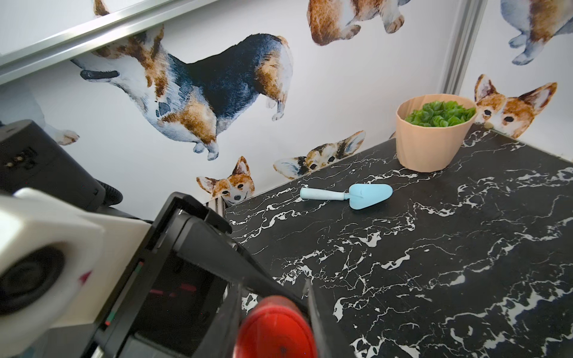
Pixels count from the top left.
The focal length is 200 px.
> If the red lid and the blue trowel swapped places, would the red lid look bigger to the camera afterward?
no
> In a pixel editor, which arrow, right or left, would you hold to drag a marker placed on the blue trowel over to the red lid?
left
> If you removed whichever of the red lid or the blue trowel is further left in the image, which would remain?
the blue trowel
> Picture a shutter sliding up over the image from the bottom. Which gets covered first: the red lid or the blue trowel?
the red lid
